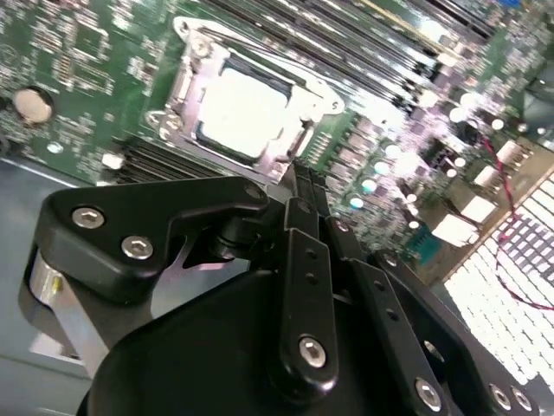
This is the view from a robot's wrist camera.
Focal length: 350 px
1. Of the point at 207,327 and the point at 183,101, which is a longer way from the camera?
The point at 183,101, by depth.
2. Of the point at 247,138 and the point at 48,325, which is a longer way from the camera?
The point at 247,138, by depth.
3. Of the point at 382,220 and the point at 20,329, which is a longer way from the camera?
The point at 20,329, by depth.
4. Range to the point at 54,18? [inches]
Roughly 7.1 in.
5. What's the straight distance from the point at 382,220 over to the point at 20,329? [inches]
They're about 13.0 in apart.
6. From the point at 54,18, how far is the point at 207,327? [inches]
Estimated: 7.8 in.
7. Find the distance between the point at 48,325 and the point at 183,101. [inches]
I'd say 5.8 in.
